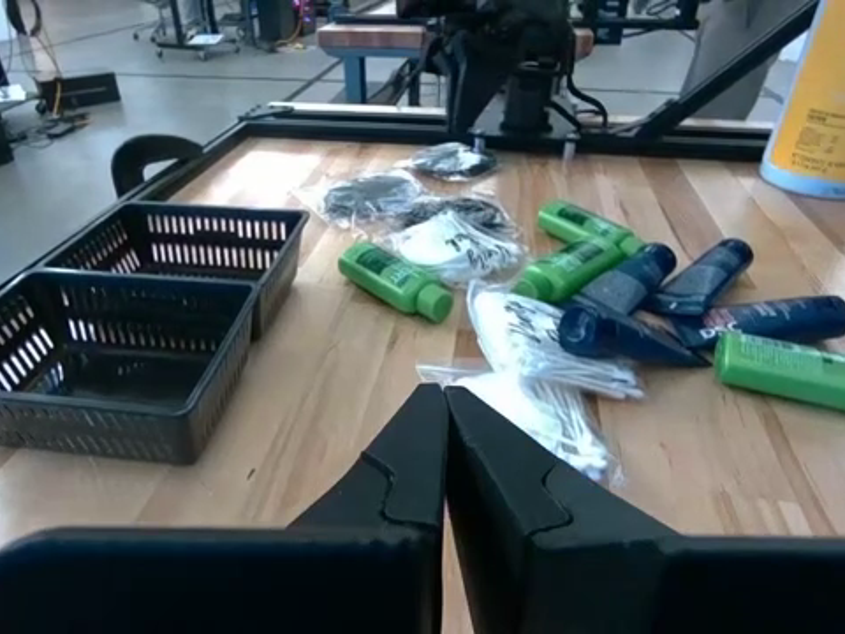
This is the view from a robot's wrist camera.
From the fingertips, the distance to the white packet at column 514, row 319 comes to 0.251 metres.
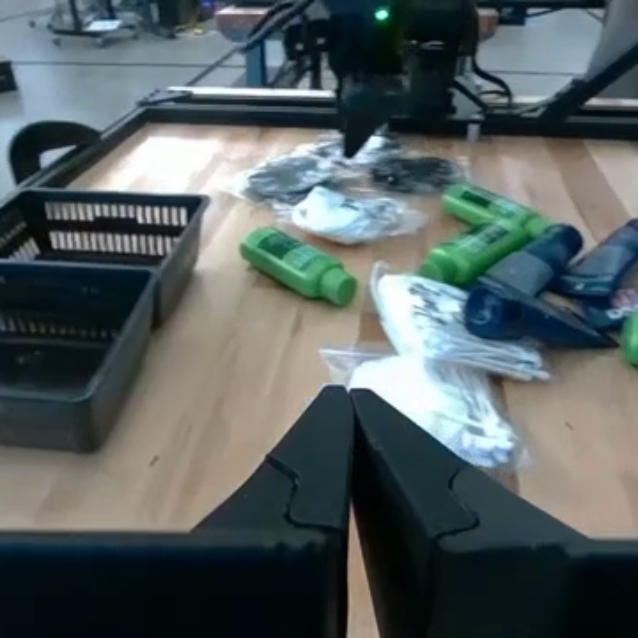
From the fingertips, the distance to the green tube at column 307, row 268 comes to 0.305 metres.
